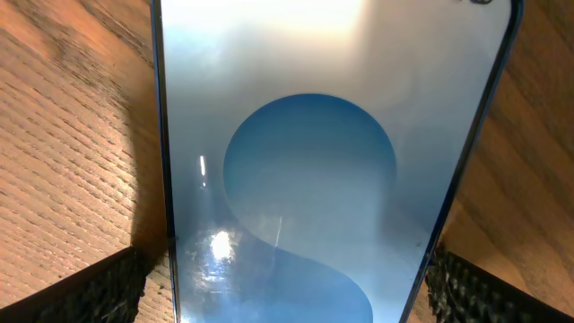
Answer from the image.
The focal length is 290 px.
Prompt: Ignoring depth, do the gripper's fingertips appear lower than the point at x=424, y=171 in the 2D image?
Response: yes

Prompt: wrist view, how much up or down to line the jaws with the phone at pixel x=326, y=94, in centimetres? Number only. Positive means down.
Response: -5.6

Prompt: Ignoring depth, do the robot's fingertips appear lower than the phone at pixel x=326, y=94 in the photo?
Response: yes

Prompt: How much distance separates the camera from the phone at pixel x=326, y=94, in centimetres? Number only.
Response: 7.0

